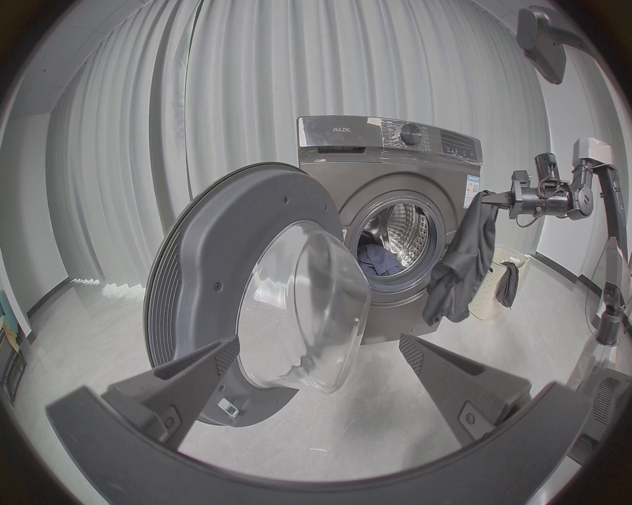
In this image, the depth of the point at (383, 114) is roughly 77 centimeters.
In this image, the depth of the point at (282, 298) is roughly 18 centimeters.
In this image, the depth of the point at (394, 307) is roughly 59 centimeters.
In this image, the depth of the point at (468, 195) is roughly 42 centimeters.
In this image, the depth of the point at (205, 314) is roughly 13 centimeters.
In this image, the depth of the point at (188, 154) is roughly 75 centimeters.
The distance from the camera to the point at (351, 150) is 39 centimeters.
